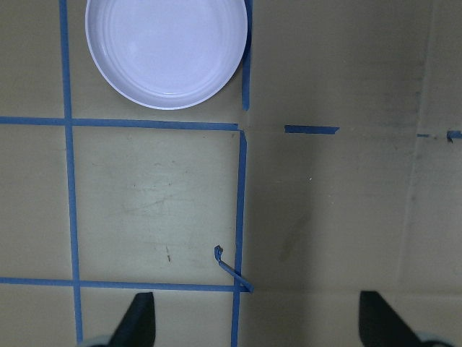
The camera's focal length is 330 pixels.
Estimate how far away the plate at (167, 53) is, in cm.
41.8
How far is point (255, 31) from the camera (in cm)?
43.7
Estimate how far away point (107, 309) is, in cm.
51.3
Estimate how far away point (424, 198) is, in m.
0.477
